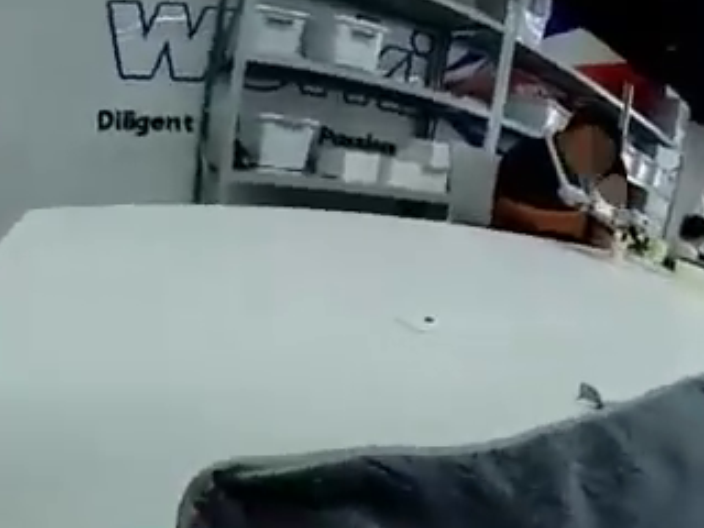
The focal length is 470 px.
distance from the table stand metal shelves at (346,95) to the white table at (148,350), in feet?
8.9 feet
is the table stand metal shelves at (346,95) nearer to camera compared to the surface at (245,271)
No
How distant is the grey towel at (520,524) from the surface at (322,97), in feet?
9.2 feet
